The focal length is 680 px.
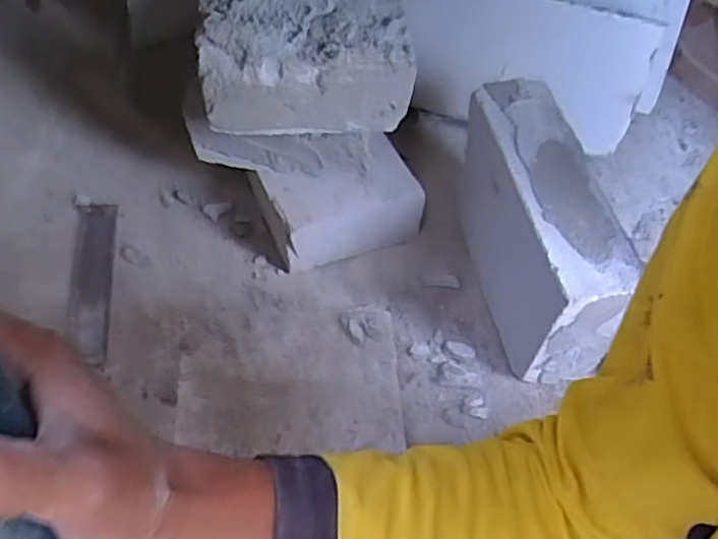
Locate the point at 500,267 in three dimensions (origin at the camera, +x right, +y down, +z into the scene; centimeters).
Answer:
(18.4, -0.2, 87.9)

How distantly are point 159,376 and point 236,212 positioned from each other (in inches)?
11.22

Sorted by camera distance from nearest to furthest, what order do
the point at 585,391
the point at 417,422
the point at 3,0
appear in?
the point at 585,391 → the point at 417,422 → the point at 3,0

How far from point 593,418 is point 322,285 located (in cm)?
63.2

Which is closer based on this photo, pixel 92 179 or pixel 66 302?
pixel 66 302

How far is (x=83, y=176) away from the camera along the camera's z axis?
102.6 cm

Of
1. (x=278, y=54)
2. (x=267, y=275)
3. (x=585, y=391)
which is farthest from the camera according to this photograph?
(x=267, y=275)

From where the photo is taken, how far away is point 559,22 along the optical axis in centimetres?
103.8

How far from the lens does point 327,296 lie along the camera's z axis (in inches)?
36.58

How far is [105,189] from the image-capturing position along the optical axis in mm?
1009

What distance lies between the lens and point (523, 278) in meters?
0.828

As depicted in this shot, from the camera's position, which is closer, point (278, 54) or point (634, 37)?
point (278, 54)

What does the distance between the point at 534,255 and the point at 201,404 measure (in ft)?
1.335

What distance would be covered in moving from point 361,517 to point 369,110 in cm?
57.2

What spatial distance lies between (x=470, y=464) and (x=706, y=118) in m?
1.098

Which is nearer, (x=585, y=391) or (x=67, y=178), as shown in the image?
(x=585, y=391)

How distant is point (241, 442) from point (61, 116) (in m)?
0.713

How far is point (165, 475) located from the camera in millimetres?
255

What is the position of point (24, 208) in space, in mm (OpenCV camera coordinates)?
(-487, -88, 991)

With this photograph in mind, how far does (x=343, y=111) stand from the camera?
79.3 centimetres

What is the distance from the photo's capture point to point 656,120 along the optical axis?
1.177 m

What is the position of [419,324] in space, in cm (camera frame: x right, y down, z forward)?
(8.1, 7.4, 91.1)

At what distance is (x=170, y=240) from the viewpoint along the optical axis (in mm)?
975
